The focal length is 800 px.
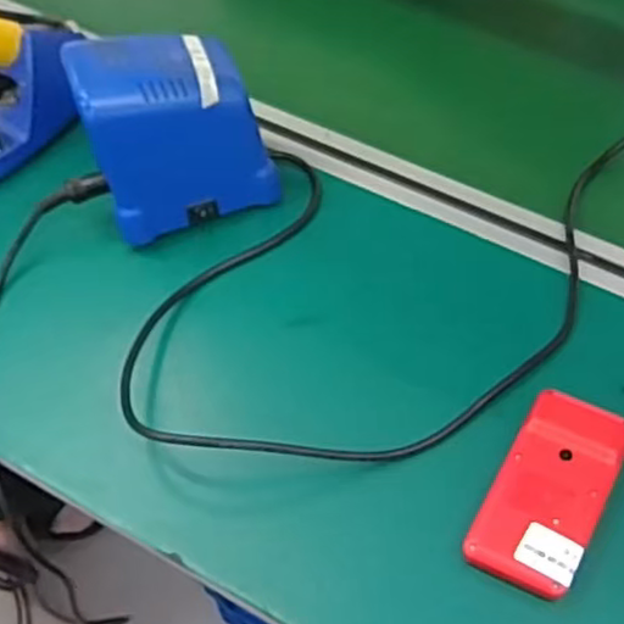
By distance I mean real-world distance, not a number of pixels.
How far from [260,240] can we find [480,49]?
480mm

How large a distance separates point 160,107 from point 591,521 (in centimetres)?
36.3

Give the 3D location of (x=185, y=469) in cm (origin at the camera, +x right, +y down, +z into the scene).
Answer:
(-7.8, 9.9, 51.0)

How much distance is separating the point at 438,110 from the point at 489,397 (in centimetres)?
58.8

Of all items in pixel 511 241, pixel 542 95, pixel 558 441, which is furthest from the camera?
pixel 542 95

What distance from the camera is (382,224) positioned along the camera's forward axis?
598 mm

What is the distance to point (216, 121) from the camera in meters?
0.558

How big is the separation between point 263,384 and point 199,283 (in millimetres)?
95

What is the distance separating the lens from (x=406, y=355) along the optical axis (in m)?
0.535

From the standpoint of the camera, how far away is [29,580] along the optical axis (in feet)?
3.797

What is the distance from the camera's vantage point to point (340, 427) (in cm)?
50.3

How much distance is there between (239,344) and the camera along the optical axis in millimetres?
549

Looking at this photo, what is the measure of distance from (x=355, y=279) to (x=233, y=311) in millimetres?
87

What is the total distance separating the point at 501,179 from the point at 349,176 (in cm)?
42.0

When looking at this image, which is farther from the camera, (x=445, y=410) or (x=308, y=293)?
(x=308, y=293)

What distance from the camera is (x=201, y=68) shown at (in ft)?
1.811

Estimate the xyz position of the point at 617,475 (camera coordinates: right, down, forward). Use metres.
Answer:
(0.176, 0.093, 0.439)

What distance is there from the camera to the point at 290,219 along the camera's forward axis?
2.003 ft

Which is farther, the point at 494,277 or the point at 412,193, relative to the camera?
the point at 412,193

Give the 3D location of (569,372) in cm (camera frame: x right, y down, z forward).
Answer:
(16.7, 3.8, 50.6)

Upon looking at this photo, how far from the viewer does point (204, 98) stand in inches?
21.60

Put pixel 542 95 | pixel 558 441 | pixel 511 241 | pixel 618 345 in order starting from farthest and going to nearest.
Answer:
1. pixel 542 95
2. pixel 511 241
3. pixel 618 345
4. pixel 558 441
